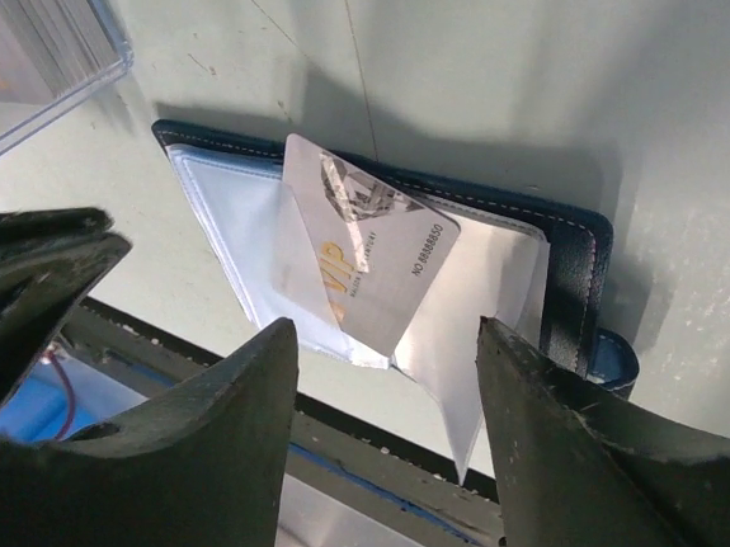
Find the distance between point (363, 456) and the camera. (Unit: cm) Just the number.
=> 32.2
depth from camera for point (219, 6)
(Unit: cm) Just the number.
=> 14.7
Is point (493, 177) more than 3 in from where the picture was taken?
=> yes
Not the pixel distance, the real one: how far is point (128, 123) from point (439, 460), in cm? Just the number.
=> 21.0
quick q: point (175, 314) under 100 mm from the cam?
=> no
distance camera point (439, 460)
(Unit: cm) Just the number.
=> 27.8
